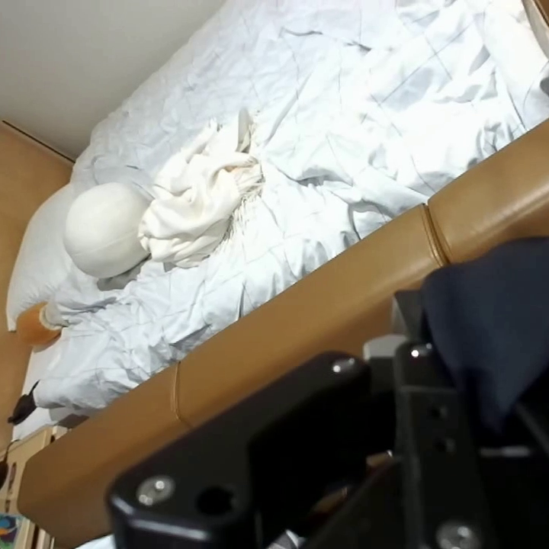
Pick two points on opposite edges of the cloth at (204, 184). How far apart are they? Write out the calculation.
True span ≈ 52.2 cm
Edge pixels: (152, 258), (251, 120)
Span in pixels = √((251 − 152)² + (258 − 120)²) = 170 px
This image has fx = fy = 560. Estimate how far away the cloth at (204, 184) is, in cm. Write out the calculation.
Distance = focal length × true span / span in pixels = 560 × 52.2 / 170 = 172.0 cm
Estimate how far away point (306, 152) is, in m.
1.413
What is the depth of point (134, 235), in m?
1.762
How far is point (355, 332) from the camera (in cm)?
92.7
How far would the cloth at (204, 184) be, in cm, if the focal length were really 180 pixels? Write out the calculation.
Distance = focal length × true span / span in pixels = 180 × 52.2 / 170 = 55.3 cm
